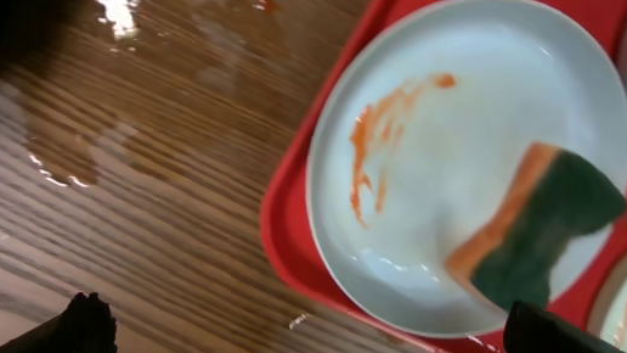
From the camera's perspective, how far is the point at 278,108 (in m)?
0.210

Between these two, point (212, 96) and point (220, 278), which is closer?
point (212, 96)

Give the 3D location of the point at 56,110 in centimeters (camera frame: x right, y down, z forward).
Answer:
(-12.7, -3.3, 19.3)

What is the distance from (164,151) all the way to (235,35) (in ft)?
0.228

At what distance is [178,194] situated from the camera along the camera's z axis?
8.28 inches

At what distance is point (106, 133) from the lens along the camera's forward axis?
19.8 centimetres

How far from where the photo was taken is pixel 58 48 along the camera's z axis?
0.187 m

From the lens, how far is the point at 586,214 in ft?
0.682

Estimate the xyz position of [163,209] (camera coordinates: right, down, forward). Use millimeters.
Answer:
(-81, 18, 211)

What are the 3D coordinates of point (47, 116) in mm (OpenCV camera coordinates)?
(-132, -30, 193)

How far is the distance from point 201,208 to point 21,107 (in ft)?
0.327

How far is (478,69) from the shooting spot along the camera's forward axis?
0.218 metres

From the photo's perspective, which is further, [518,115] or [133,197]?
[518,115]

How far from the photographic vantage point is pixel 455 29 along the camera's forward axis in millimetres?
209

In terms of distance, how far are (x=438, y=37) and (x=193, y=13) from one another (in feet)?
0.412

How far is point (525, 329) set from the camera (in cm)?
8.7

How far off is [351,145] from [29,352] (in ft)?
0.559

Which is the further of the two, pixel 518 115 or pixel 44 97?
pixel 518 115

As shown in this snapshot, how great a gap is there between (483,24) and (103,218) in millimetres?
225

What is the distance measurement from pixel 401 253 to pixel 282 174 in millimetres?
88

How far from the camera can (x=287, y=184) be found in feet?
0.689
